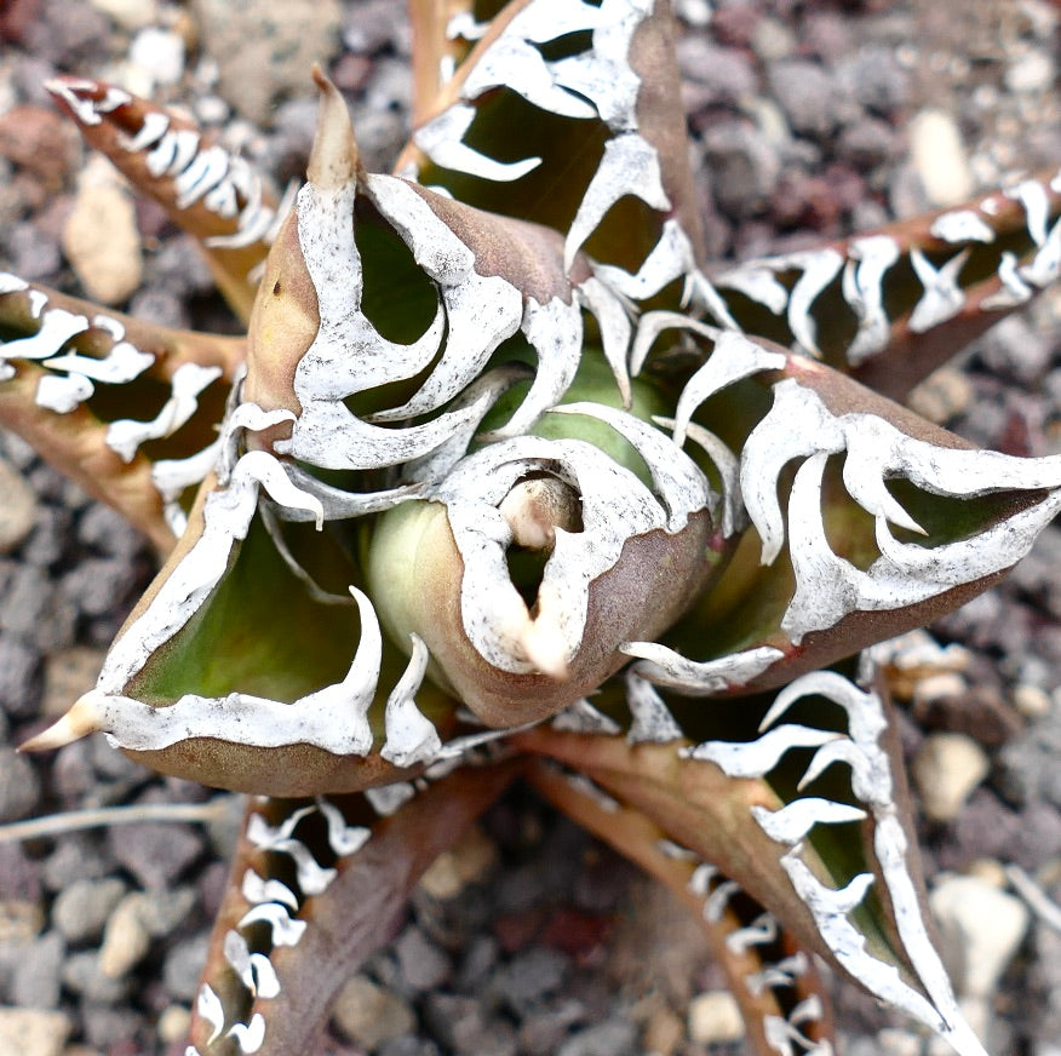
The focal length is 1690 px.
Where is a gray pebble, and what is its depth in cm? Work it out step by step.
Position in the image: (155, 851)
Edge pixels: (112, 848), (201, 853)
Span in the image = sqrt((201 - 112)^2 + (853 - 848)^2) = 89 px
Real span: about 1.5 cm
Distance from the camera = focal length * real span / span in the image = 1690 * 1.5 / 89 = 28.5 cm
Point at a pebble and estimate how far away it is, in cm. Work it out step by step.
Position in the image: (103, 236)
Edge pixels: (93, 160), (112, 303)
Span in the image = sqrt((112 - 93)^2 + (303 - 160)^2) = 144 px
Real span: about 2.5 cm
Distance from the camera = focal length * real span / span in the image = 1690 * 2.5 / 144 = 29.3 cm
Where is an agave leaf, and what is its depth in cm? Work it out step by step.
Position in the image: (183, 179)
Edge pixels: (57, 78), (263, 257)
Span in the image = sqrt((263 - 57)^2 + (257 - 78)^2) = 273 px
Real span: about 4.0 cm
Distance from the camera = focal length * real span / span in the image = 1690 * 4.0 / 273 = 24.8 cm
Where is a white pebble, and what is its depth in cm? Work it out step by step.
Position in the image: (976, 931)
Edge pixels: (970, 877), (985, 997)
Span in the image = sqrt((985 - 970)^2 + (997 - 877)^2) = 121 px
Real span: about 2.0 cm
Distance from the camera = focal length * real span / span in the image = 1690 * 2.0 / 121 = 27.9 cm
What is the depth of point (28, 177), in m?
0.30
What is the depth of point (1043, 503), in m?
0.19
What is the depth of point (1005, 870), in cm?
29.1
